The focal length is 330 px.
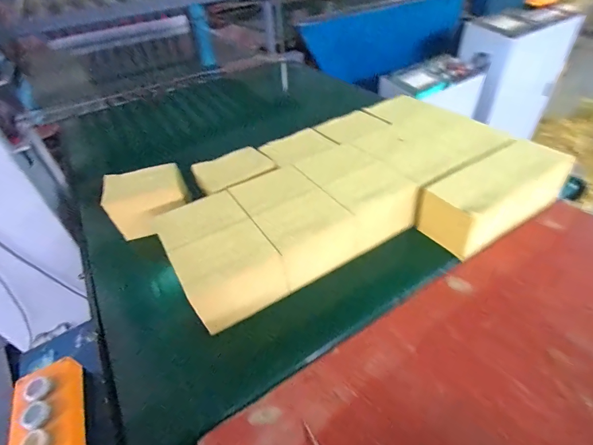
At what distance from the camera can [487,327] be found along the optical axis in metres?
0.548

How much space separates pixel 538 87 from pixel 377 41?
104.5cm

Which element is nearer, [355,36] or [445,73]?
[445,73]

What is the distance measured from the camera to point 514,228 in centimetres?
70.3

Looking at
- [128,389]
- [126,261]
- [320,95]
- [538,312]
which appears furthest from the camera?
[320,95]

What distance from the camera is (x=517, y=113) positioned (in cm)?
211.6

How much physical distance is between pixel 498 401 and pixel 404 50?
2322mm

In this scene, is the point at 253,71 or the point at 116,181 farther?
the point at 253,71

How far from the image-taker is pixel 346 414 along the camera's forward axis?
0.478m

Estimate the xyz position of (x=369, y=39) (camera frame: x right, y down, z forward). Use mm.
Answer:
(461, -1162, 2118)

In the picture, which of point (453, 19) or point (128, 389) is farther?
point (453, 19)

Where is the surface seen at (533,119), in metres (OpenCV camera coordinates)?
(1.539, -0.670, 2.166)

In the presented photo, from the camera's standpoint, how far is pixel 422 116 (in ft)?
2.813

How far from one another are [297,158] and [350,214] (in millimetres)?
228

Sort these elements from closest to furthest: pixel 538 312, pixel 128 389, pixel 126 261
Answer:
1. pixel 128 389
2. pixel 538 312
3. pixel 126 261

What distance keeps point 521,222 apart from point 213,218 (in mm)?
638

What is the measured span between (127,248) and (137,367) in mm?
282

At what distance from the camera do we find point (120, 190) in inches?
28.43

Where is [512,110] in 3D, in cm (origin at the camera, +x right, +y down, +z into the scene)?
(135.8, -70.1, 209.4)

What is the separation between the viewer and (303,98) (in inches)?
80.28

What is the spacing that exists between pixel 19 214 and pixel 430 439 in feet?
3.976

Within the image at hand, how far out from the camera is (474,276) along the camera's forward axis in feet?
2.057

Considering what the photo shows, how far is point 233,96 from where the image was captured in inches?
76.92
